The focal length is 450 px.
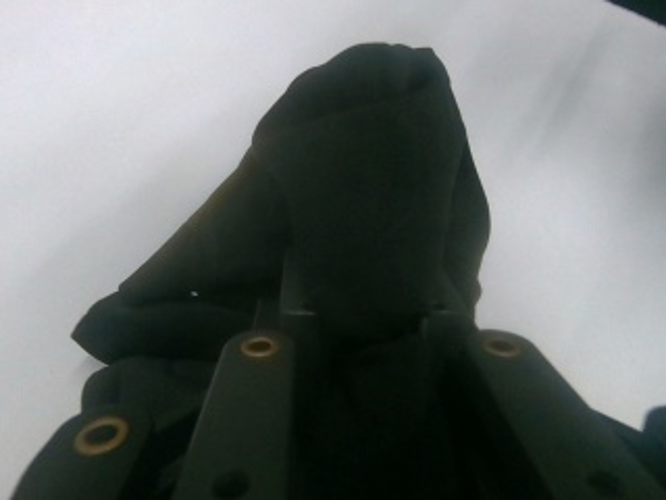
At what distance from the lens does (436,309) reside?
0.284 ft

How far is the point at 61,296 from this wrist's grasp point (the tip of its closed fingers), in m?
0.156

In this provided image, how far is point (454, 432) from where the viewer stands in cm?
7.4

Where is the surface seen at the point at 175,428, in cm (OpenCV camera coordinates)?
(-2.3, 2.6, 6.5)

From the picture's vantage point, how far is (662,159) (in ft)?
1.010

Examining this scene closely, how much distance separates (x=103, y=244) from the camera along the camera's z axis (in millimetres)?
215

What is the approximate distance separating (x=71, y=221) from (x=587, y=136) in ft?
1.042

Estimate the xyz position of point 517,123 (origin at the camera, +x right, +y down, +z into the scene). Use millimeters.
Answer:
(120, -82, 301)

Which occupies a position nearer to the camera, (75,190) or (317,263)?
(317,263)

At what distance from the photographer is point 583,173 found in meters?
0.290

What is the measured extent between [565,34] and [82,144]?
0.352 metres

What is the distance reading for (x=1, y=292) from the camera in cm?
19.7

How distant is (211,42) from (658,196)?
0.301m

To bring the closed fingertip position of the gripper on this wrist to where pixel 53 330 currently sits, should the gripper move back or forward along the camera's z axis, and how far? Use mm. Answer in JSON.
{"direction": "forward", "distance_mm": 79}

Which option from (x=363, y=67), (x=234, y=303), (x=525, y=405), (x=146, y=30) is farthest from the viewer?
(x=146, y=30)

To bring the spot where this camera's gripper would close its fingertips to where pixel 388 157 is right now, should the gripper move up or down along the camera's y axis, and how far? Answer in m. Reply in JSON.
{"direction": "up", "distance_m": 0.027}

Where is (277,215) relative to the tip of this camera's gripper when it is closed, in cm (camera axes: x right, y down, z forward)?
(-1.7, -1.6, 0.0)

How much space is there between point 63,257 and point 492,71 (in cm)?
29.4

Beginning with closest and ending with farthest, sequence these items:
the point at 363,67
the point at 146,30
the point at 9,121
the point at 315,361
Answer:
the point at 315,361 → the point at 363,67 → the point at 9,121 → the point at 146,30

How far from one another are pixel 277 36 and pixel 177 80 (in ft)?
0.252

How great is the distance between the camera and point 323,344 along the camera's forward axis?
8.5cm

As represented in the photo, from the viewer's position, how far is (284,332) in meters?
0.084

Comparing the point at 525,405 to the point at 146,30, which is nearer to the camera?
the point at 525,405

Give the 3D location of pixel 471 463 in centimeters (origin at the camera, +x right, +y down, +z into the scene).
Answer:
(2.0, 3.1, 6.7)

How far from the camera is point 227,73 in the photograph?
0.279m

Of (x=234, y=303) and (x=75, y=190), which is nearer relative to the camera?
(x=234, y=303)

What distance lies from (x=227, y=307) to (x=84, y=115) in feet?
0.581
